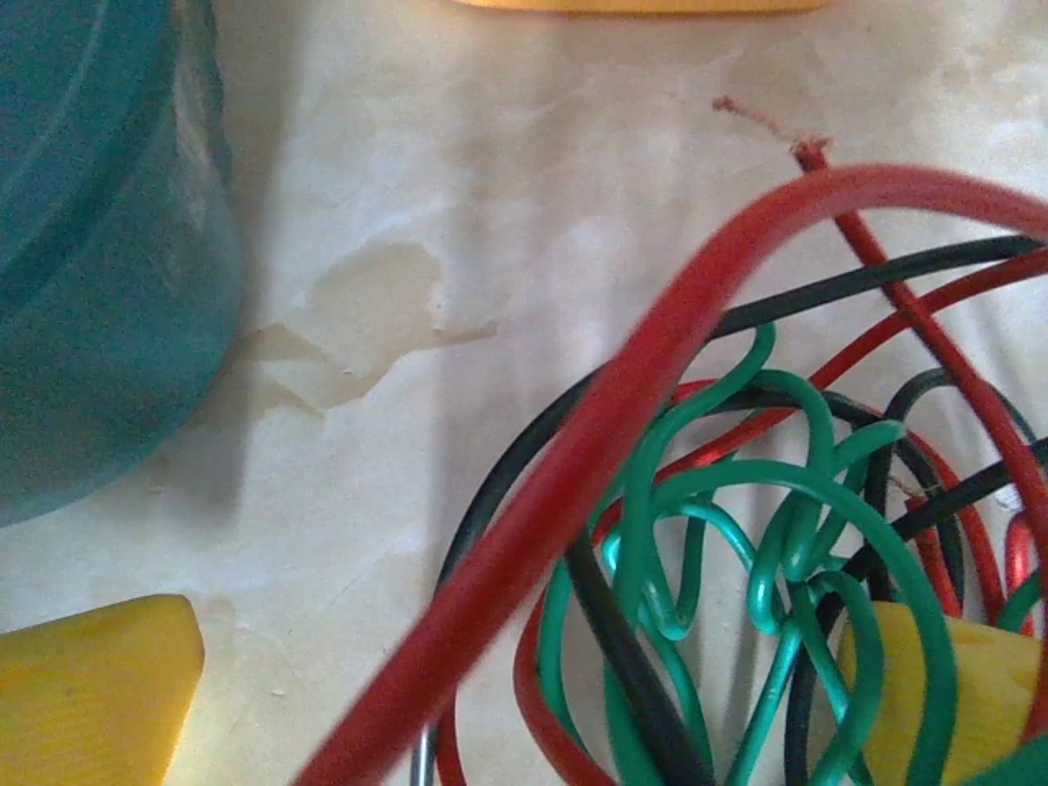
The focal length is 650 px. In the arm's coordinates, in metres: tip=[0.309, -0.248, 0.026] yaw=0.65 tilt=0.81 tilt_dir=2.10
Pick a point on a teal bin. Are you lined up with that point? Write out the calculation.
Teal bin: at (121, 257)
Going straight down, the gripper lands at: (511, 633)
Gap right in the image ≈ -0.046 m
Gap up in the image ≈ 0.037 m
Image right, in the arm's axes = (cos(yaw), sin(yaw)) = (cos(0.65), sin(0.65)) = (0.796, 0.605)
Image up, in the arm's axes = (-sin(yaw), cos(yaw)) = (-0.605, 0.796)
Move = gap right × image right + gap up × image up = -0.046 × (0.796, 0.605) + 0.037 × (-0.605, 0.796) = (-0.059, 0.002) m
Goal = tip + move = (0.309, -0.248) + (-0.059, 0.002) = (0.250, -0.246) m
Distance to move = √((-0.059)² + 0.002²) = 0.059 m
Lined up (within 0.02 m)? 0.059 ≥ 0.02, so no
